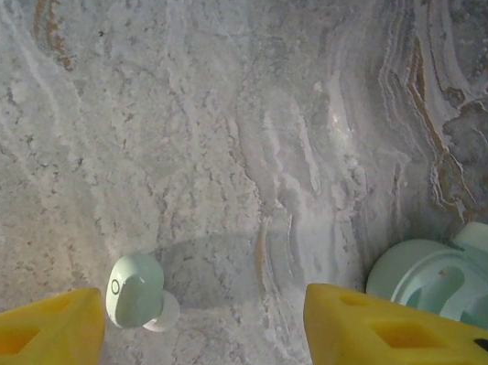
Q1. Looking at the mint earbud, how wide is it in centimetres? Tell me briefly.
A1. 2.0 cm wide.

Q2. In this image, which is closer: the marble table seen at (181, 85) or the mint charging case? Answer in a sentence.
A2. The marble table is nearer the lens.

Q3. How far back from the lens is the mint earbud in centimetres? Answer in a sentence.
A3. It's about 10.0 cm away.

